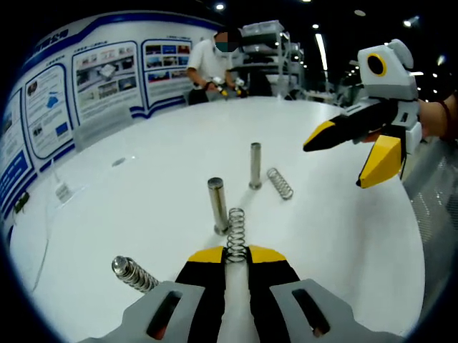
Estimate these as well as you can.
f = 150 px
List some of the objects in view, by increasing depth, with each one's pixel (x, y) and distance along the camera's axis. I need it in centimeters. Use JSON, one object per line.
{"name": "metal pin", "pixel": [215, 184], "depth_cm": 10.9}
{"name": "metal pin", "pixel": [255, 184], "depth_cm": 18.9}
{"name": "information poster", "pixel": [165, 61], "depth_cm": 165.1}

